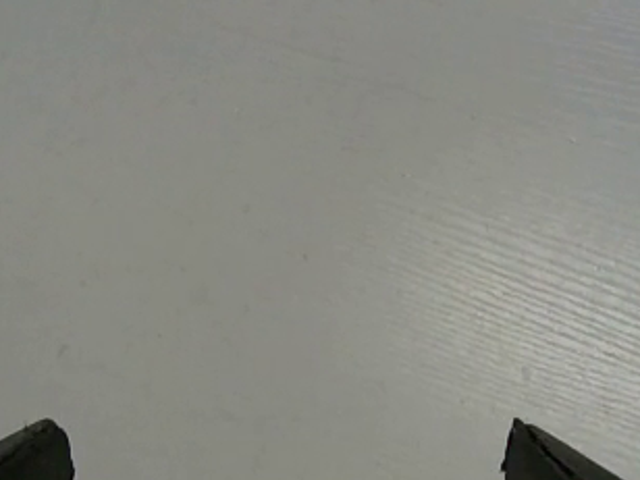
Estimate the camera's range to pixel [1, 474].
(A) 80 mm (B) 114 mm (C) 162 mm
B
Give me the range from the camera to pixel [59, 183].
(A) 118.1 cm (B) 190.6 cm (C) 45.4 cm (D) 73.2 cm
C
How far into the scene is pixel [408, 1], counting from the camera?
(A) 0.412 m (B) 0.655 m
A
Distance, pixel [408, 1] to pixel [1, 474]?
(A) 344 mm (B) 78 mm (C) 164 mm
A
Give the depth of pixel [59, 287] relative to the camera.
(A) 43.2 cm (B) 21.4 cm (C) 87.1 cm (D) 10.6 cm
A
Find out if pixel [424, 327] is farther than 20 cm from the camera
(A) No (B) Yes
B
